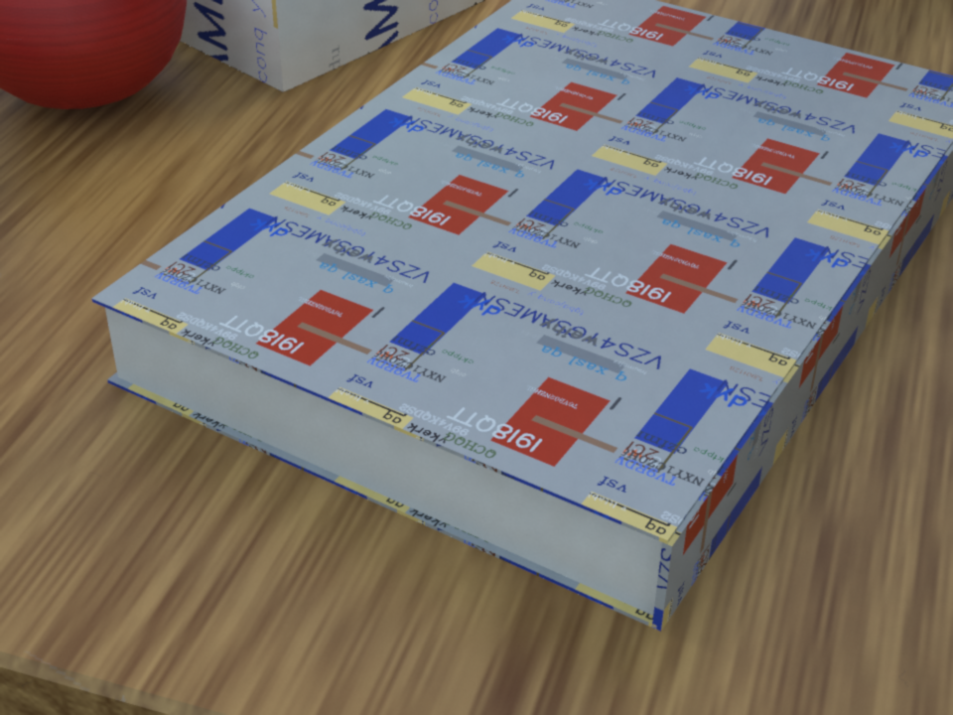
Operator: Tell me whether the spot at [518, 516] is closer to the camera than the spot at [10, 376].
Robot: yes
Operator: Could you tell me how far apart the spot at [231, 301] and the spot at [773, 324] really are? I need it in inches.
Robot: 5
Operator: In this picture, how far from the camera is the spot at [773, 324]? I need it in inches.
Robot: 13
